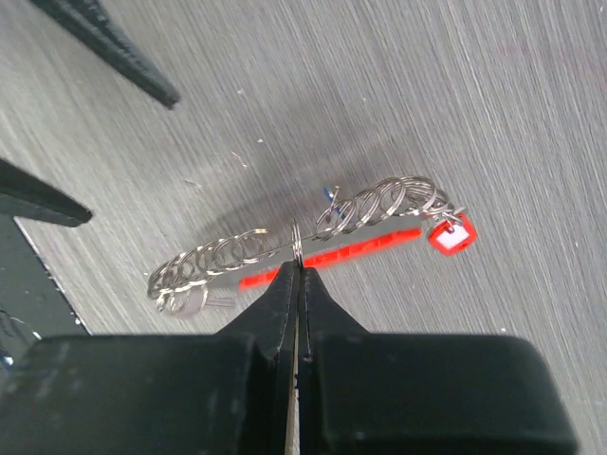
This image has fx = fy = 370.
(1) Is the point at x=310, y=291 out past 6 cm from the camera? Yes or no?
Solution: yes
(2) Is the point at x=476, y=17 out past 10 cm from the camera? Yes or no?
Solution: yes
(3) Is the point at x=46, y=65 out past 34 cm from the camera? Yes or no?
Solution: no
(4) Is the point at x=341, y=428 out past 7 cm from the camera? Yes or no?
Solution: no
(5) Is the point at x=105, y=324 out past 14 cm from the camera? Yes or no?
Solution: yes
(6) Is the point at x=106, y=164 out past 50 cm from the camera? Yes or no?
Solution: no
